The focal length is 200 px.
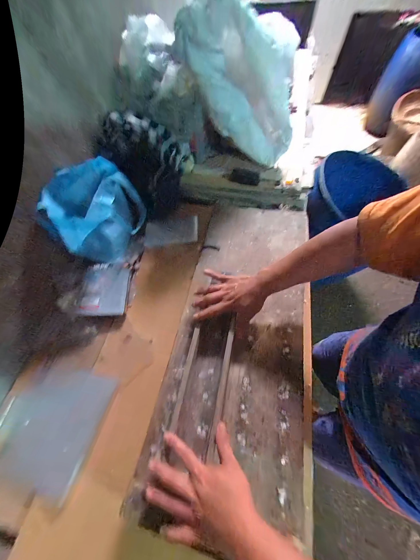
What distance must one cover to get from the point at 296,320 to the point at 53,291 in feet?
2.16

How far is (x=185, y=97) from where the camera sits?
0.62m

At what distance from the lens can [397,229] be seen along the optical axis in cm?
27.4

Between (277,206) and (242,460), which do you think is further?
(277,206)

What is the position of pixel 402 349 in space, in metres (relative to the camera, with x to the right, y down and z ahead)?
(0.238, 0.086, 0.250)

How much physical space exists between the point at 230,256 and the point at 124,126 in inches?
19.32

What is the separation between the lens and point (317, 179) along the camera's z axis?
3.249 feet

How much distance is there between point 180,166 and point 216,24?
0.34m

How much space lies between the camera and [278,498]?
33.9 centimetres

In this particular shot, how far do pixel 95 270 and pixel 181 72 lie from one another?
0.60 m

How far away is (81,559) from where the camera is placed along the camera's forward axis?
38.0 cm

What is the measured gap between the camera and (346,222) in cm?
37.3

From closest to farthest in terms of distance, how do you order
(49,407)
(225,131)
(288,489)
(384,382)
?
(384,382), (288,489), (49,407), (225,131)

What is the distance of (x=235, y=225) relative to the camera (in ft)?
2.13

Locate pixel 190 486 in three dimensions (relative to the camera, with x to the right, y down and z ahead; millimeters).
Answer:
(-30, 317, 310)

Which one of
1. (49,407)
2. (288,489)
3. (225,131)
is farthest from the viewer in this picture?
(225,131)

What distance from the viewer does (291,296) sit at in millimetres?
510

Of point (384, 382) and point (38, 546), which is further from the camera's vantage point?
point (38, 546)

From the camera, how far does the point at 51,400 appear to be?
0.52 m

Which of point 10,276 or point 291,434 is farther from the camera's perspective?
point 10,276

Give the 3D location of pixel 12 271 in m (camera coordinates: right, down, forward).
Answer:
(-0.513, -0.021, 0.524)

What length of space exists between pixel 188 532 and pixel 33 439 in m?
0.40

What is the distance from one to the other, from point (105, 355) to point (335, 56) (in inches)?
99.25
